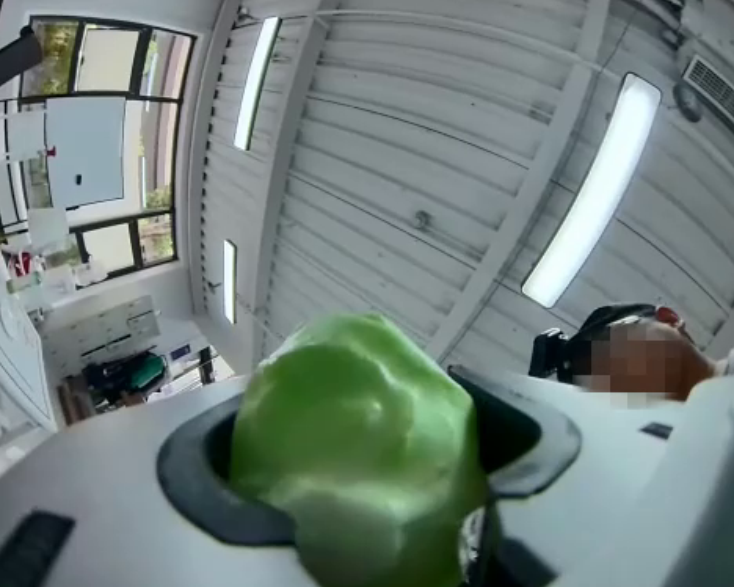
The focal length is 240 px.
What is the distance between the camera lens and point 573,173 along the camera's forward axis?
0.989 m

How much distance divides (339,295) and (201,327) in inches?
141.41

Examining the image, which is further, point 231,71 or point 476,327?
point 231,71

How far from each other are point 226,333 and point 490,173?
4670 millimetres

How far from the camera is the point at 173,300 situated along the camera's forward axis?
364.6 centimetres

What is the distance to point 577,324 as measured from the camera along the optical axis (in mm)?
1283

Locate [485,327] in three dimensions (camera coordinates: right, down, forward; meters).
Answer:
(0.857, 0.263, 1.634)

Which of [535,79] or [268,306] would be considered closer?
[535,79]

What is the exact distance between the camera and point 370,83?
4.282 feet

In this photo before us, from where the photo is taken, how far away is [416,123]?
1299 millimetres

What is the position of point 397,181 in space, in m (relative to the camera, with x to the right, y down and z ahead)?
(0.218, -0.785, 1.531)

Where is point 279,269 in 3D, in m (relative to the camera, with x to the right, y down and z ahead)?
(-0.972, -0.256, 2.540)

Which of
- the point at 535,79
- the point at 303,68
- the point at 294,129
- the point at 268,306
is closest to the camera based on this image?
the point at 535,79

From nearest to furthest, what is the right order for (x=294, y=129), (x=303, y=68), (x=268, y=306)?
1. (x=303, y=68)
2. (x=294, y=129)
3. (x=268, y=306)

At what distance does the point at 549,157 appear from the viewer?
0.904m

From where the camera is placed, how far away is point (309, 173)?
186.7cm

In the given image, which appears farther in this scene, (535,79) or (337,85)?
(337,85)

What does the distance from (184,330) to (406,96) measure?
5.428m

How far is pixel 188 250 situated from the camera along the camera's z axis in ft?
11.012

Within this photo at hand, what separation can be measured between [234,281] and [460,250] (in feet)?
7.833

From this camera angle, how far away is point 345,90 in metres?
1.405

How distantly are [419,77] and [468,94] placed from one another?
1.169 feet

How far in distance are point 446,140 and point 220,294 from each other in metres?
3.943
